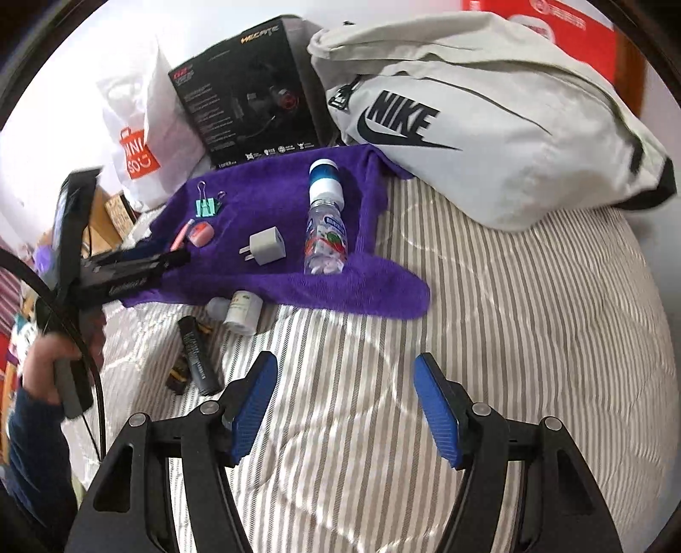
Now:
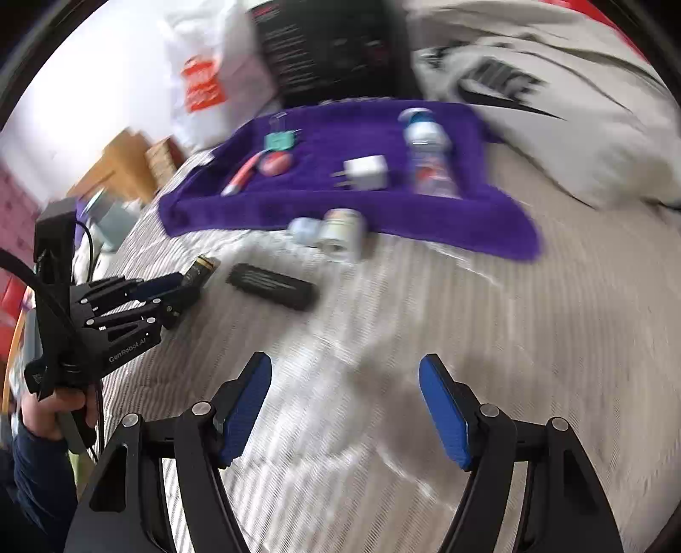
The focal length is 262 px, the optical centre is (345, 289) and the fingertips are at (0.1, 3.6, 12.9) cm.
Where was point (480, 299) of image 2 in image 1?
[363, 362]
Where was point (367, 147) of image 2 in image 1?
[277, 208]
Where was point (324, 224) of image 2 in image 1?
[229, 307]
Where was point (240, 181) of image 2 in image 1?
[175, 253]
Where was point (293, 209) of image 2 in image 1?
[210, 288]
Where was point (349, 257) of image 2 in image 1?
[251, 331]
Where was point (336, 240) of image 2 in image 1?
[236, 322]
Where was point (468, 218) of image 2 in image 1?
[349, 288]
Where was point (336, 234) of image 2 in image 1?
[235, 317]
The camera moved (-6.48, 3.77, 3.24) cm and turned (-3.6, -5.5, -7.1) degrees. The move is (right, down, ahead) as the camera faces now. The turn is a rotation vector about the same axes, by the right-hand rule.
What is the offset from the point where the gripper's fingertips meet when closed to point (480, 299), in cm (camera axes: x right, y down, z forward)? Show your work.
In image 1: (363, 362)
Lens distortion: too large to triangulate
Estimated depth ≈ 15.9 cm
Right of the camera ≈ 9.0 cm
Down from the camera ≈ 0.7 cm
Offset = (right, down, depth) − fingertips = (9.0, 0.7, 15.9) − (0.1, 3.6, 12.9) = (8.9, -2.9, 3.0) cm
Between the fingers? no
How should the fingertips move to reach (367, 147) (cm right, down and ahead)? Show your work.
In image 1: (277, 208)
Lens distortion: too large to triangulate
Estimated depth ≈ 27.1 cm
Right of the camera ≈ 2.4 cm
Down from the camera ≈ -16.4 cm
Offset = (right, down, depth) − fingertips = (2.4, -16.4, 27.1) − (0.1, 3.6, 12.9) = (2.3, -20.0, 14.2) cm
Between the fingers? no
